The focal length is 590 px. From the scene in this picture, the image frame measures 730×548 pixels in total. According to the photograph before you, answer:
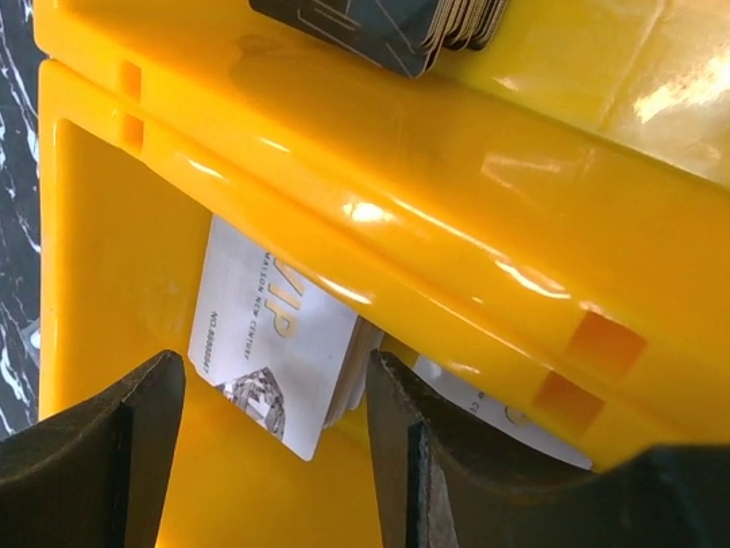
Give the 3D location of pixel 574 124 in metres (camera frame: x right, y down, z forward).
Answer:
(0.046, -0.033, 0.137)

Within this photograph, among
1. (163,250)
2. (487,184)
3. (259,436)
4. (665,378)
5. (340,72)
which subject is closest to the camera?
(665,378)

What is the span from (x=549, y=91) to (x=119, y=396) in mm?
113

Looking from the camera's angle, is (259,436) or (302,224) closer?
(302,224)

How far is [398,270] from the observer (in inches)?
3.33

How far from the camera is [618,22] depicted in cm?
12.8

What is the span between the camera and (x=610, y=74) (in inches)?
5.16

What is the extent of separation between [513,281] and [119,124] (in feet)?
0.261

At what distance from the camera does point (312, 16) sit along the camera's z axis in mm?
135

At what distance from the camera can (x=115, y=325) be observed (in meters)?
0.162

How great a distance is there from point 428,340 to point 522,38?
3.43 inches

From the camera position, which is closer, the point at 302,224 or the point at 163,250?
the point at 302,224

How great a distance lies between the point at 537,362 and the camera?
0.076 meters

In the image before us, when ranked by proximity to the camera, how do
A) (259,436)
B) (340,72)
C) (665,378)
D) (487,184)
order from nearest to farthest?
(665,378) < (487,184) < (340,72) < (259,436)

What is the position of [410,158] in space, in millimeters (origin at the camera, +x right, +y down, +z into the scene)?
(7, -17, 90)

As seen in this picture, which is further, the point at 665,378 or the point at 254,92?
the point at 254,92

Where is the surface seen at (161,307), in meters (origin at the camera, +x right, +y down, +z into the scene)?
(-0.063, 0.010, 0.174)

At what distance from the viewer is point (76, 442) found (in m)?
0.081

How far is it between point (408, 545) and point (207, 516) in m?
0.091

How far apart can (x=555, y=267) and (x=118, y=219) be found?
4.46 inches

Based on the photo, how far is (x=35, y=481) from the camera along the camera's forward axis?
0.206 ft

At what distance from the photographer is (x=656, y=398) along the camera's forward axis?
0.231 feet
